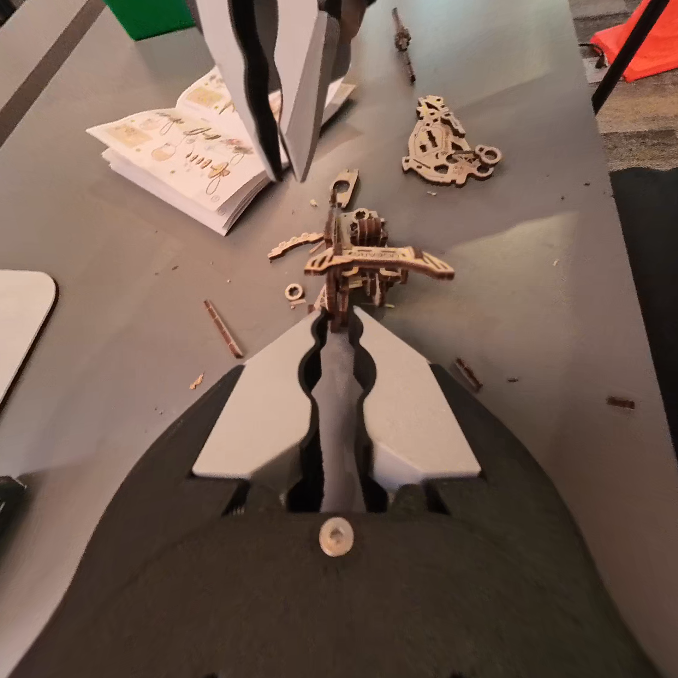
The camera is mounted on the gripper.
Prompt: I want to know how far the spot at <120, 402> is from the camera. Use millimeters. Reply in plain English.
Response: Its depth is about 183 mm.

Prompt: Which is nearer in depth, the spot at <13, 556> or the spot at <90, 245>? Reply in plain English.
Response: the spot at <13, 556>

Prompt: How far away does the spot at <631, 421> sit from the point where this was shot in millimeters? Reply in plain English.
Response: 136 mm from the camera.

